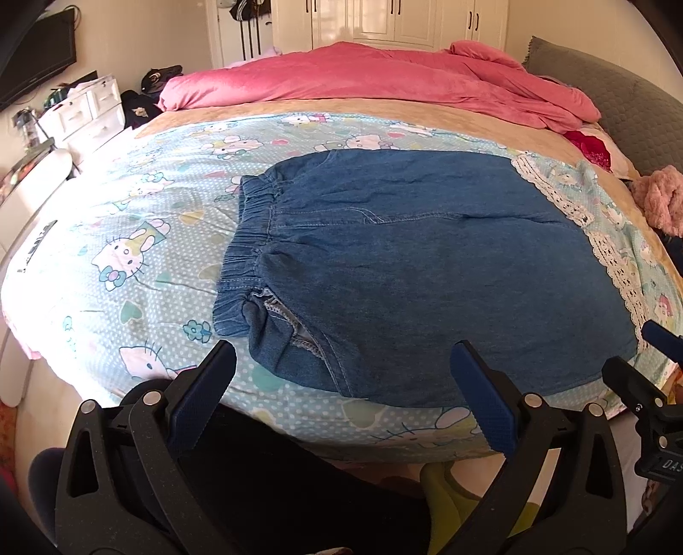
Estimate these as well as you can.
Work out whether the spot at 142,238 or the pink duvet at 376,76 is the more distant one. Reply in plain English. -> Farther: the pink duvet at 376,76
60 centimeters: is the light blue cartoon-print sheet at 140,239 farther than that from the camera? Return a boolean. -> False
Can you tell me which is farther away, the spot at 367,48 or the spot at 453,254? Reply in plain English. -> The spot at 367,48 is the more distant one.
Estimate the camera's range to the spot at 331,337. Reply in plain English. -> It's about 16.4 centimeters away.
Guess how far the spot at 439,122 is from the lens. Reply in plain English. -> Around 52.3 centimeters.
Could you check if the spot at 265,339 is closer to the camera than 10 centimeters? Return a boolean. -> False
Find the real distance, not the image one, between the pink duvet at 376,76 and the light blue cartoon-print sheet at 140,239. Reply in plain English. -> ~76.0 centimeters
